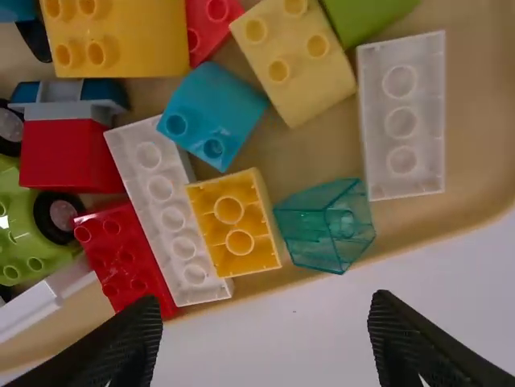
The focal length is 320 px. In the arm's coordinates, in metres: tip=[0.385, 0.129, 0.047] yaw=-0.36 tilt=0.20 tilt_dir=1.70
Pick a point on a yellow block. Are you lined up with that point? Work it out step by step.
Yellow block: at (100, 38)
Where the gripper would land: (275, 242)
Error right in the image: about -0.064 m
Error up in the image: about 0.084 m
Image right, in the arm's axes = (cos(yaw), sin(yaw)) = (cos(-0.36), sin(-0.36)) = (0.936, -0.352)
Image up, in the arm's axes = (-sin(yaw), cos(yaw)) = (0.352, 0.936)
Move = error right * image right + error up * image up = -0.064 * (0.936, -0.352) + 0.084 * (0.352, 0.936) = (-0.030, 0.101) m
Target = tip + move = (0.385, 0.129) + (-0.030, 0.101) = (0.355, 0.230) m
Distance to move = sqrt((-0.030)^2 + 0.101^2) = 0.105 m
Lined up (within 0.02 m)? 0.105 >= 0.02, so no
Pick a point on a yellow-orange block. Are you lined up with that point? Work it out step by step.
Yellow-orange block: at (231, 205)
Where the gripper would land: (275, 242)
Error right in the image: about -0.019 m
Error up in the image: about 0.017 m
Image right, in the arm's axes = (cos(yaw), sin(yaw)) = (cos(-0.36), sin(-0.36)) = (0.936, -0.352)
Image up, in the arm's axes = (-sin(yaw), cos(yaw)) = (0.352, 0.936)
Move = error right * image right + error up * image up = -0.019 * (0.936, -0.352) + 0.017 * (0.352, 0.936) = (-0.012, 0.023) m
Target = tip + move = (0.385, 0.129) + (-0.012, 0.023) = (0.373, 0.152) m
Distance to move = sqrt((-0.012)^2 + 0.023^2) = 0.026 m
Lined up (within 0.02 m)? 0.026 >= 0.02, so no
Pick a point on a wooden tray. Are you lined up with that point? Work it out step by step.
Wooden tray: at (319, 152)
Where the gripper would land: (275, 242)
Error right in the image: about 0.020 m
Error up in the image: about 0.038 m
Image right, in the arm's axes = (cos(yaw), sin(yaw)) = (cos(-0.36), sin(-0.36)) = (0.936, -0.352)
Image up, in the arm's axes = (-sin(yaw), cos(yaw)) = (0.352, 0.936)
Move = error right * image right + error up * image up = 0.020 * (0.936, -0.352) + 0.038 * (0.352, 0.936) = (0.032, 0.029) m
Target = tip + move = (0.385, 0.129) + (0.032, 0.029) = (0.417, 0.158) m
Distance to move = sqrt(0.032^2 + 0.029^2) = 0.043 m
Lined up (within 0.02 m)? 0.043 >= 0.02, so no
